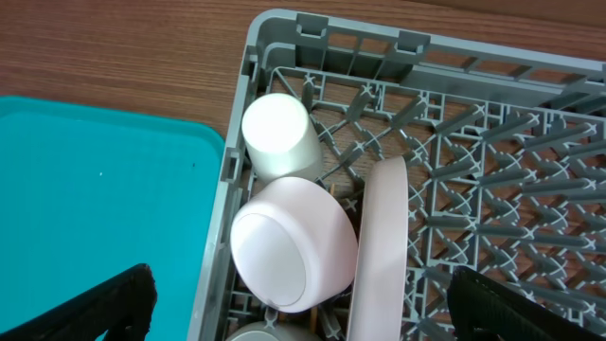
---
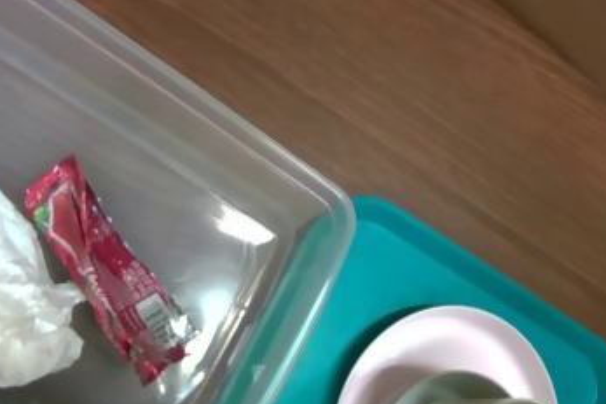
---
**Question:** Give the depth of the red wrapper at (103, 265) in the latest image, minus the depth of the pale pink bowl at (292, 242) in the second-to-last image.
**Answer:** 3.5 inches

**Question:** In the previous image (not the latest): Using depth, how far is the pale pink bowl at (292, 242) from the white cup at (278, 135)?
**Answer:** Approximately 3.5 inches

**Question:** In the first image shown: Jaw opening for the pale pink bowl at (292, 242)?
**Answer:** Approximately 4.2 inches

